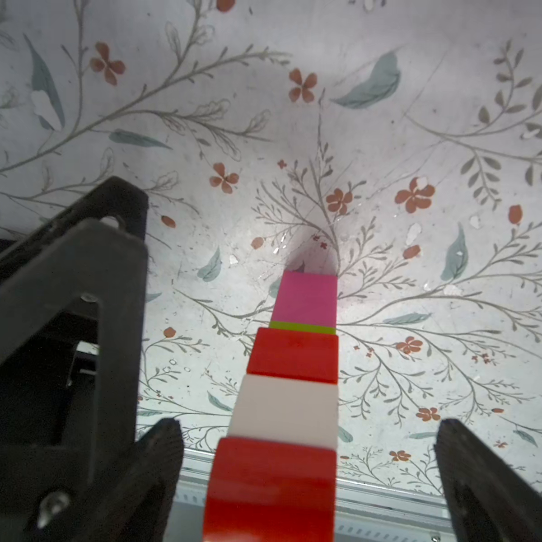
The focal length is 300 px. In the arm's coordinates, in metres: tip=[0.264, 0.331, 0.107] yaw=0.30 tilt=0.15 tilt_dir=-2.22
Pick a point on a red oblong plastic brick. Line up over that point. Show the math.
Red oblong plastic brick: at (270, 497)
Where the gripper would land: (323, 325)
Gap right in the picture: about -0.007 m
Gap up in the picture: about 0.007 m (as if seen from straight overhead; perspective puts the point's pixel below the landing spot)
Picture right, in the arm's axes = (cos(yaw), sin(yaw)) = (cos(0.30), sin(0.30)) = (0.955, 0.296)
Picture up, in the arm's axes = (-sin(yaw), cos(yaw)) = (-0.296, 0.955)
Move = gap right * picture right + gap up * picture up = -0.007 * (0.955, 0.296) + 0.007 * (-0.296, 0.955) = (-0.009, 0.005) m
New position = tip + move = (0.264, 0.331) + (-0.009, 0.005) = (0.255, 0.336) m
Distance to move = sqrt((-0.009)^2 + 0.005^2) = 0.010 m
Lined up before moving (within 0.02 m)? 0.010 < 0.02, so yes
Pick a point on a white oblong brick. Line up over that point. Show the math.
White oblong brick: at (285, 409)
Where the gripper would land: (323, 325)
Gap right in the picture: about -0.008 m
Gap up in the picture: about 0.009 m (as if seen from straight overhead; perspective puts the point's pixel below the landing spot)
Picture right, in the arm's axes = (cos(yaw), sin(yaw)) = (cos(0.30), sin(0.30)) = (0.955, 0.296)
Picture up, in the arm's axes = (-sin(yaw), cos(yaw)) = (-0.296, 0.955)
Move = gap right * picture right + gap up * picture up = -0.008 * (0.955, 0.296) + 0.009 * (-0.296, 0.955) = (-0.010, 0.006) m
New position = tip + move = (0.264, 0.331) + (-0.010, 0.006) = (0.254, 0.337) m
Distance to move = sqrt((-0.010)^2 + 0.006^2) = 0.012 m
Lined up before moving (within 0.02 m)? 0.012 < 0.02, so yes
